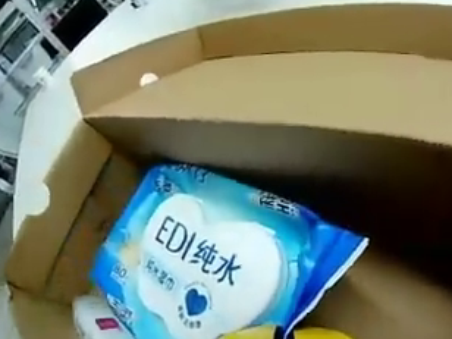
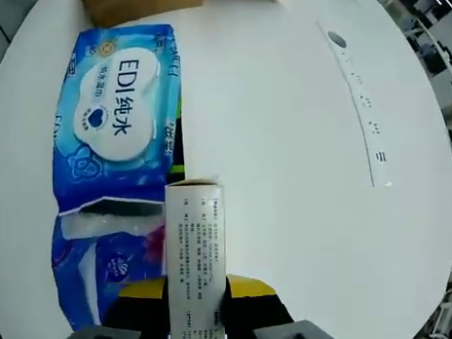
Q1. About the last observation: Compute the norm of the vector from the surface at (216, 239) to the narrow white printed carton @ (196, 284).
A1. around 0.9 inches

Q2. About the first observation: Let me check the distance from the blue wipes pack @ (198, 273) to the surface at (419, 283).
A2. around 4.4 inches

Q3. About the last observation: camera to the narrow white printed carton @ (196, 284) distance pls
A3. around 3.3 inches

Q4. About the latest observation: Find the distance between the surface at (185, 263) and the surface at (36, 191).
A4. around 7.5 inches

